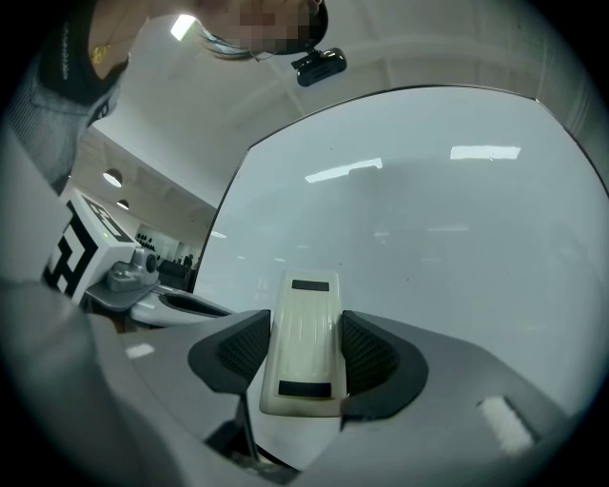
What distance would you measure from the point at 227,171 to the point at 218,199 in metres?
0.597

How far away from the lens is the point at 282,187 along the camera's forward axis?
1.072 feet

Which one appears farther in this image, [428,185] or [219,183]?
[219,183]

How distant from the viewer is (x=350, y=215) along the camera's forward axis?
0.212 meters

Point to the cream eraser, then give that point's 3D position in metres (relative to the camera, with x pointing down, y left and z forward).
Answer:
(303, 347), at (0.071, 0.002, 0.084)

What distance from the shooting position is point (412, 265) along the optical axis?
0.476 ft

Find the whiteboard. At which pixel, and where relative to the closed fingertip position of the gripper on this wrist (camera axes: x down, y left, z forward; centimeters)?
[427, 218], offset (-8.2, -16.3, 4.5)

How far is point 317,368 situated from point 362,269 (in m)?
0.127

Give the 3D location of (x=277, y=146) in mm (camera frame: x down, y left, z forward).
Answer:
(-331, 99, 441)

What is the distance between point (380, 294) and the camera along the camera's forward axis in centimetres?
15.3

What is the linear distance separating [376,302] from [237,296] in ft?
0.848

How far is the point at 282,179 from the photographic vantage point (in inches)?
13.42

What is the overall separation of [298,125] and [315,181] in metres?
0.344

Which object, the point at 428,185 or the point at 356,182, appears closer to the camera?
the point at 428,185

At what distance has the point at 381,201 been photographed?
0.194m

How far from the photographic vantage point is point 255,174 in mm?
429

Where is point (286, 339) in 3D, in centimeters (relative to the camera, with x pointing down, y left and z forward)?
(6.6, 1.3, 8.6)

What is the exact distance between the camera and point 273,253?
0.863ft

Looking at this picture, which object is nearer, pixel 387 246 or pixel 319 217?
pixel 387 246
